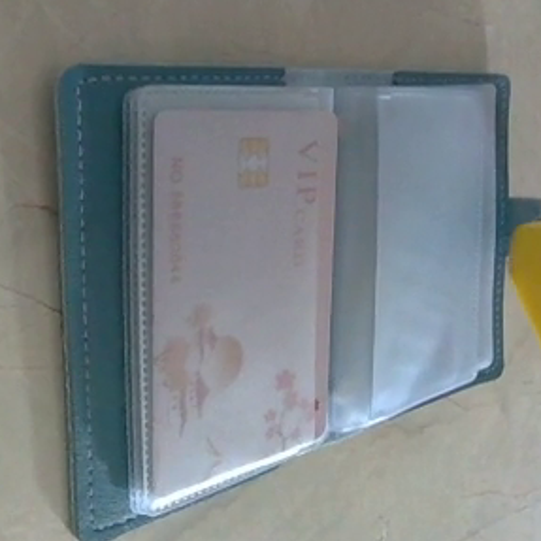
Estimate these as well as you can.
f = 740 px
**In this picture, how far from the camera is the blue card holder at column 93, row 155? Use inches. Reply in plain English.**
From where the picture was taken, the blue card holder at column 93, row 155 is about 5.9in away.

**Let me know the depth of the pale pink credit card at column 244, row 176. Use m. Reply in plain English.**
The distance from the camera to the pale pink credit card at column 244, row 176 is 0.168m.

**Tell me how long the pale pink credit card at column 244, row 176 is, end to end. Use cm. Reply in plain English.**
From one end to the other, the pale pink credit card at column 244, row 176 is roughly 8.7cm.

